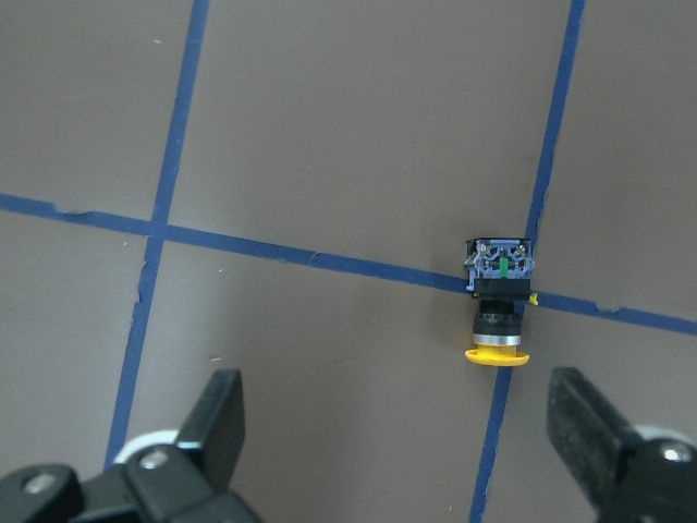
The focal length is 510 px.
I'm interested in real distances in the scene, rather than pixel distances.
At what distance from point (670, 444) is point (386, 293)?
0.767ft

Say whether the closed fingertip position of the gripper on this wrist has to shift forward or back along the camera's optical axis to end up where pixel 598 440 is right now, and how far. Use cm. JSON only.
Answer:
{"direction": "back", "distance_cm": 4.6}

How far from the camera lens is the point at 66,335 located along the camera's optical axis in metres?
0.32

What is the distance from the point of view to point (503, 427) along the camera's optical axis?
34.0cm

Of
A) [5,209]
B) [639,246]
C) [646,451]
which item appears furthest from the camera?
[639,246]

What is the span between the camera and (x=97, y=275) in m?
0.32

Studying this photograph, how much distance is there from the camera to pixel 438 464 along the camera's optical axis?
0.34 meters

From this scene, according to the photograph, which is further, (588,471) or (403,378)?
(403,378)

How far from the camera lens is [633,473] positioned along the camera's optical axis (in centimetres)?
9.5

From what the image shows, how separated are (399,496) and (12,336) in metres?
0.26

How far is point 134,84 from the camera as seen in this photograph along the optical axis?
0.32 m

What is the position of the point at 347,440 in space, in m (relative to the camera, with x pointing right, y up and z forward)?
(-0.006, -0.118, 0.331)

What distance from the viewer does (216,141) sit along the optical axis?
319 mm

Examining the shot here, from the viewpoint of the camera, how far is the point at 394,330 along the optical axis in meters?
0.33

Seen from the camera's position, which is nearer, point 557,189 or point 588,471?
point 588,471

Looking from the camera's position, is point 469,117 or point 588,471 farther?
point 469,117

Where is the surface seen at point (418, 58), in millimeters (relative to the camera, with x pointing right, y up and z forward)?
(40, 130, 328)

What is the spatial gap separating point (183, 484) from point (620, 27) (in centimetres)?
37.7

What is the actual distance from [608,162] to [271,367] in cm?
26.0

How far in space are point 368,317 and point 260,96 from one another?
0.16 m

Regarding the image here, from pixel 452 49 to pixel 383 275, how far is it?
15.3 centimetres

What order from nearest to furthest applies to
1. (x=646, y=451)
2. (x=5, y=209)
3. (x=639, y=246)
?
(x=646, y=451)
(x=5, y=209)
(x=639, y=246)

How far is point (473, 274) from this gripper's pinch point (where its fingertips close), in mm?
173

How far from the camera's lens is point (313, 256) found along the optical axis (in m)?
0.33

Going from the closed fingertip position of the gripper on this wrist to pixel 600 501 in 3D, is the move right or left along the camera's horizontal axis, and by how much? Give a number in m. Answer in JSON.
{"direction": "right", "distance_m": 0.039}

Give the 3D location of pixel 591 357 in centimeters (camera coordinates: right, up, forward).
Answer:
(15.8, -6.6, 34.4)

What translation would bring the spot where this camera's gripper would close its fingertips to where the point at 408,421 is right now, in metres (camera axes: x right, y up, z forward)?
(0.022, -0.067, 0.175)
